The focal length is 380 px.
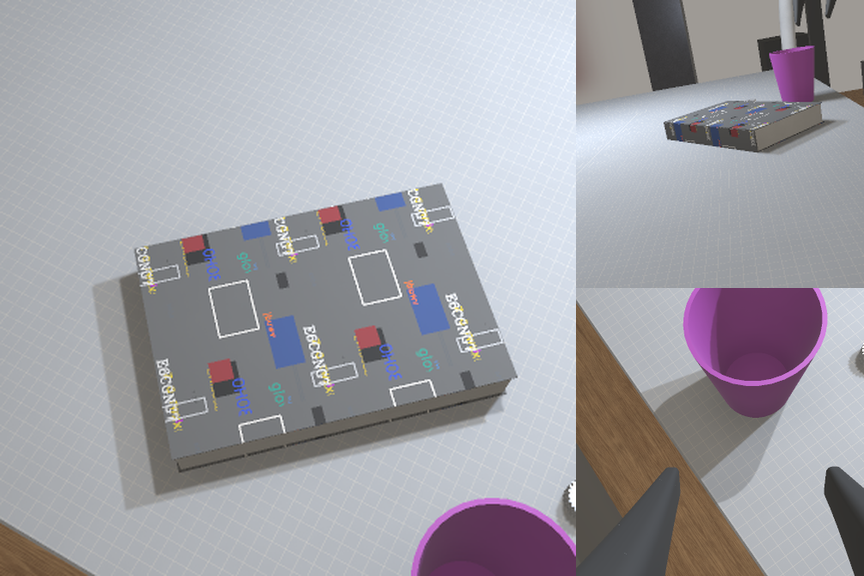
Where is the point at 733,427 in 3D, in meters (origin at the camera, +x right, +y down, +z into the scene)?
(0.012, -0.004, 0.328)

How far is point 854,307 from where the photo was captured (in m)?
0.345

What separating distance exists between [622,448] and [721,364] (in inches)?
38.32

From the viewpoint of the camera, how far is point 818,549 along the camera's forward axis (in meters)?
0.294

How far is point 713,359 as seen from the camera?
0.982 feet

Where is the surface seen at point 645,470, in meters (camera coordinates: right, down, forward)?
(-0.236, 0.120, 1.210)

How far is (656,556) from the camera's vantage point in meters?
0.113

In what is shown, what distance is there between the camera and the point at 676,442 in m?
0.329

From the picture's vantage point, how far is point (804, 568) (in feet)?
0.956

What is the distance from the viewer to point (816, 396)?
327 mm

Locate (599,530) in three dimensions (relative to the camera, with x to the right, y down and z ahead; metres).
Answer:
(-0.295, 0.243, 0.935)

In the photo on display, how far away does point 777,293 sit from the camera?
0.881ft

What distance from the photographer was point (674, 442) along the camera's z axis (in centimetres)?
33.0
